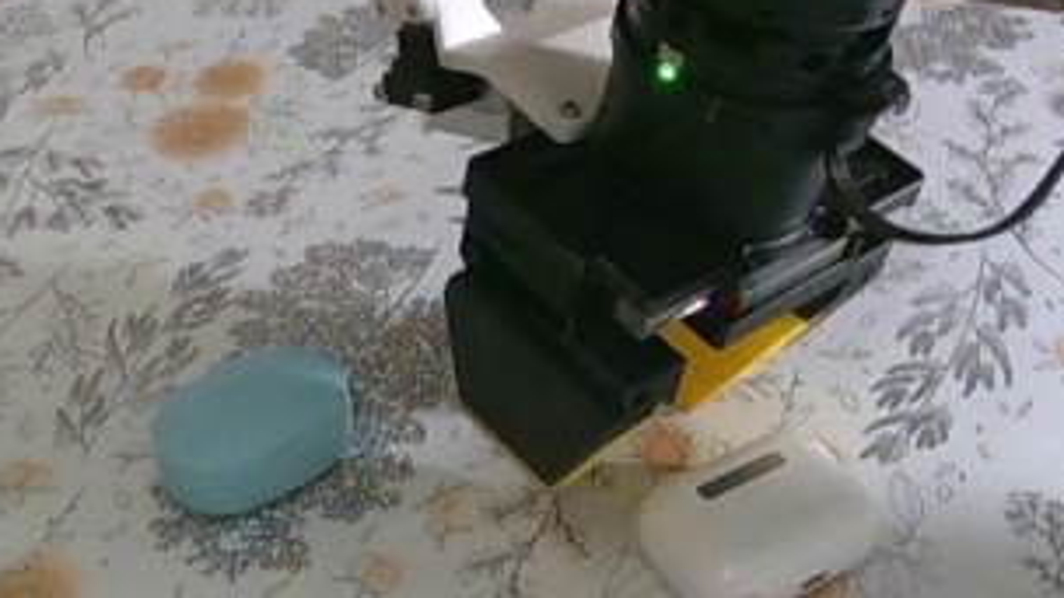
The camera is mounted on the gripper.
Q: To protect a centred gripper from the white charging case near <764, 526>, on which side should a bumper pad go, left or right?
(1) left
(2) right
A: (2) right
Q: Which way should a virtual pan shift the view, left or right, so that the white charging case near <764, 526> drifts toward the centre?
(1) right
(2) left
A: (1) right
